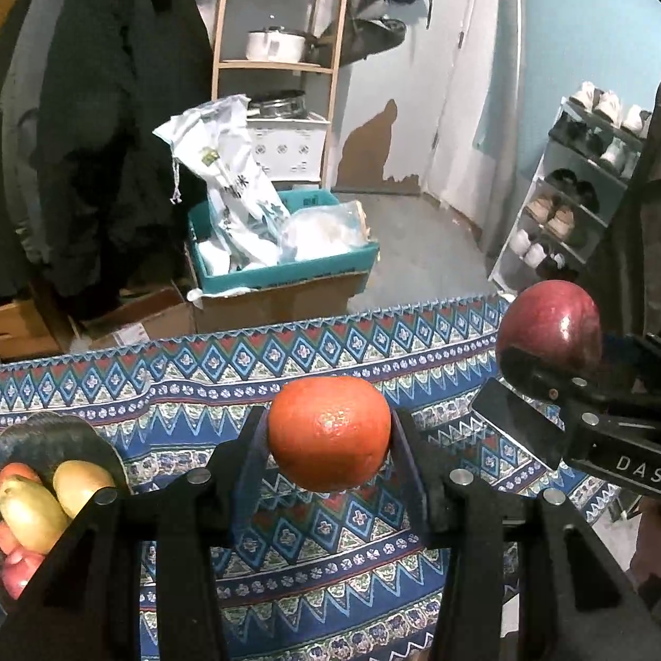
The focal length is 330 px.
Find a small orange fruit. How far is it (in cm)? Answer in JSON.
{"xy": [328, 426], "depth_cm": 10.1}
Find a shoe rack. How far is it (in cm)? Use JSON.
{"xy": [568, 251], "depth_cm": 91.8}
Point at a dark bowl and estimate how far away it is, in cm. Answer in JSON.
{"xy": [70, 433], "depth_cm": 24.4}
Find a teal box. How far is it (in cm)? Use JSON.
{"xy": [357, 261], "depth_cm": 63.4}
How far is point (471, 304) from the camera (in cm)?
50.6
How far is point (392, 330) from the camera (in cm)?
44.5
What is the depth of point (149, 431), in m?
0.275
